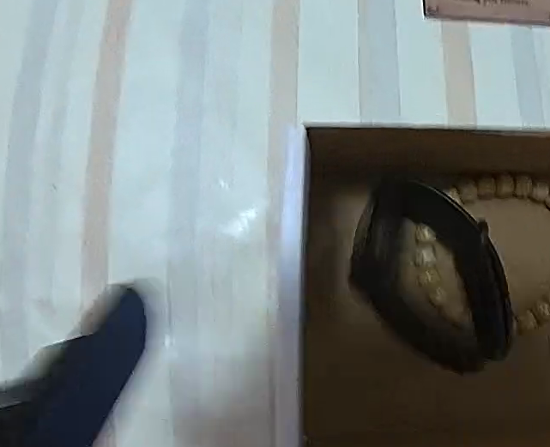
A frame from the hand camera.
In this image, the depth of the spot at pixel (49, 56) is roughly 23.5 centimetres.
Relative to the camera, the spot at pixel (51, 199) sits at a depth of 22.9 centimetres.
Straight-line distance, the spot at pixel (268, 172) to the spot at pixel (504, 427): 15.5 centimetres.
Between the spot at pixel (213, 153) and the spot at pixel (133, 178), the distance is 3.8 centimetres.
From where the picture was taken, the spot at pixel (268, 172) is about 22.4 centimetres away.
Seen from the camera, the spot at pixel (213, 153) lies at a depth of 22.6 centimetres.
